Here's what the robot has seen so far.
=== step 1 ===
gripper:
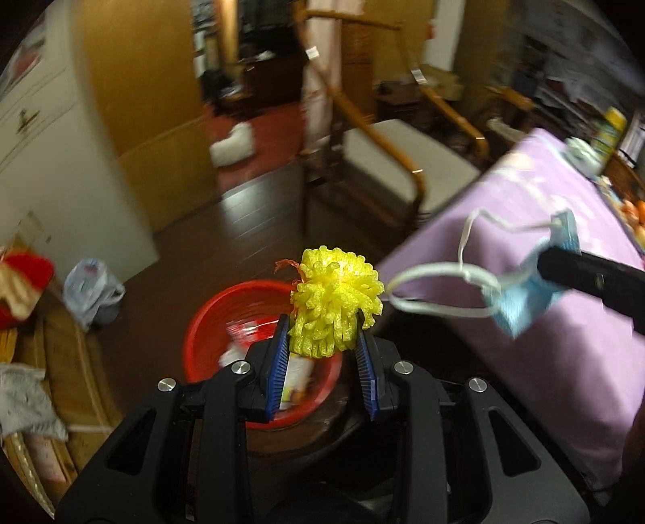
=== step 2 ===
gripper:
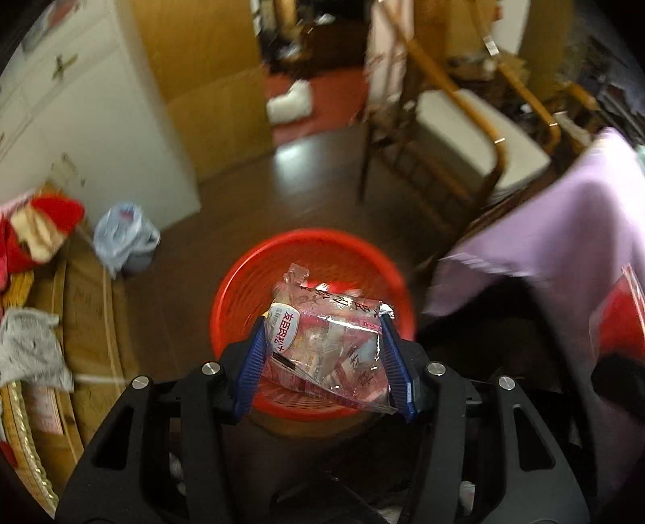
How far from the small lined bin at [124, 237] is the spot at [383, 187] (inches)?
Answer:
45.1 in.
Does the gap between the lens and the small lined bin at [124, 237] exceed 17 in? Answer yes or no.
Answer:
Yes.
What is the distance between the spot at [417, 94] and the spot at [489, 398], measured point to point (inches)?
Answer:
26.3 in.
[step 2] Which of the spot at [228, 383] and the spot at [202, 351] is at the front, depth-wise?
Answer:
The spot at [228, 383].
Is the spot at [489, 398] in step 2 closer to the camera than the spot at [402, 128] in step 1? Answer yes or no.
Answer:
Yes.
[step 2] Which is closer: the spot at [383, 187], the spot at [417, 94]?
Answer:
The spot at [417, 94].
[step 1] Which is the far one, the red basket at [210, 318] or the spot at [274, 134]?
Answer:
The spot at [274, 134].
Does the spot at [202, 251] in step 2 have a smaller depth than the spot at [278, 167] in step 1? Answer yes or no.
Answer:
Yes.
